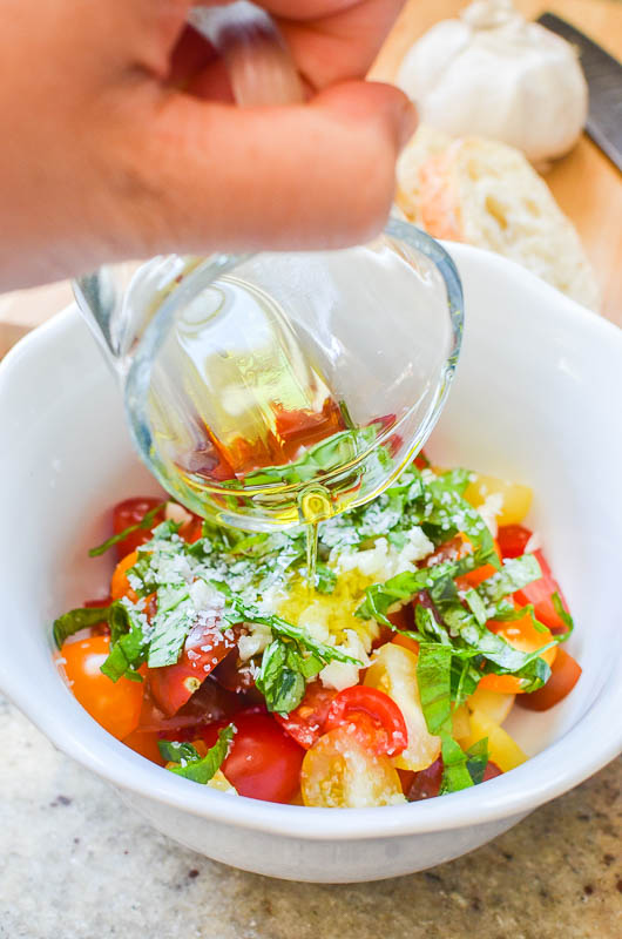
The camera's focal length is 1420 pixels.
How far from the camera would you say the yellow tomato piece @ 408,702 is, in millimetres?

Roughly 304 millimetres from the viewpoint.

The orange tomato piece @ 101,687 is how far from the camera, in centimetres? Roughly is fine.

Its depth is about 31 centimetres.

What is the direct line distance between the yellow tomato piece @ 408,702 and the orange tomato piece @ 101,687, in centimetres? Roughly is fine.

About 7 centimetres.

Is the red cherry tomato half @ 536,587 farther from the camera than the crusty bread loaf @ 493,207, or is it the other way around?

The crusty bread loaf, it's more distant.

